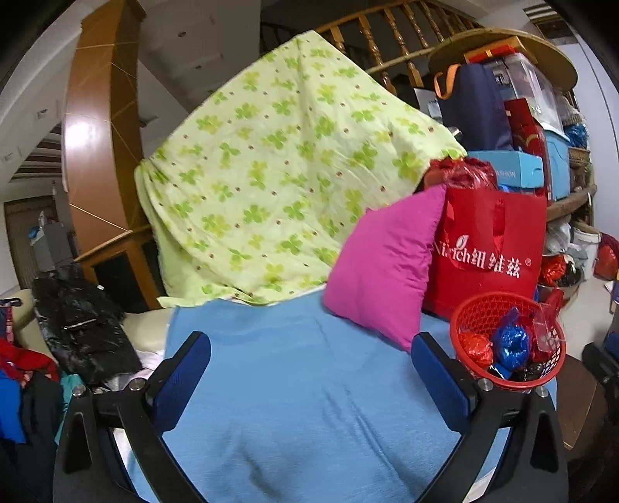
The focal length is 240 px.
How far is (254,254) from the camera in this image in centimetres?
107.2

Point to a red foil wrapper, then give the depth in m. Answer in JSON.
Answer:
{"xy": [475, 345], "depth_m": 0.280}

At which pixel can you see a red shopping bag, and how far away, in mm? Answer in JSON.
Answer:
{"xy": [487, 248], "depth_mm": 401}

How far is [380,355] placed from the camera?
50.5cm

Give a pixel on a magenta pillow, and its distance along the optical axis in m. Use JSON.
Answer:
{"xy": [383, 263], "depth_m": 0.544}

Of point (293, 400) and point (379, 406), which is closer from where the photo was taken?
point (379, 406)

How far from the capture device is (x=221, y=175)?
3.439 ft

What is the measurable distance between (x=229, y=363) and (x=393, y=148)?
34.08 inches

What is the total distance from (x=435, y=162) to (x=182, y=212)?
1.09m

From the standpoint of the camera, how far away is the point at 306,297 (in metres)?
0.90

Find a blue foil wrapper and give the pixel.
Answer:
[510, 343]

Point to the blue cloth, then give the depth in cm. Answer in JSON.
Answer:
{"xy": [309, 387], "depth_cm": 46.5}

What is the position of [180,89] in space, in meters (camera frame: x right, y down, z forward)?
(-1.975, -2.711, 2.483)

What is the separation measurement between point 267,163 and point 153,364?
1.00m

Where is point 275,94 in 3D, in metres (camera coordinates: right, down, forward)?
(-0.174, -0.892, 0.997)

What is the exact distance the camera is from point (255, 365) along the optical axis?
22.55 inches

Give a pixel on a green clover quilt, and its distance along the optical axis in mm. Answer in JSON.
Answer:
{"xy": [278, 174], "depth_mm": 1091}

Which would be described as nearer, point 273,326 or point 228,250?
point 273,326

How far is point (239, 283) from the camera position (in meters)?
0.99

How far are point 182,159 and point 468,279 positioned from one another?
4.213 ft

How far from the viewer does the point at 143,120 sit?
2.64m

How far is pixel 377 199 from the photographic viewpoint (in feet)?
2.71
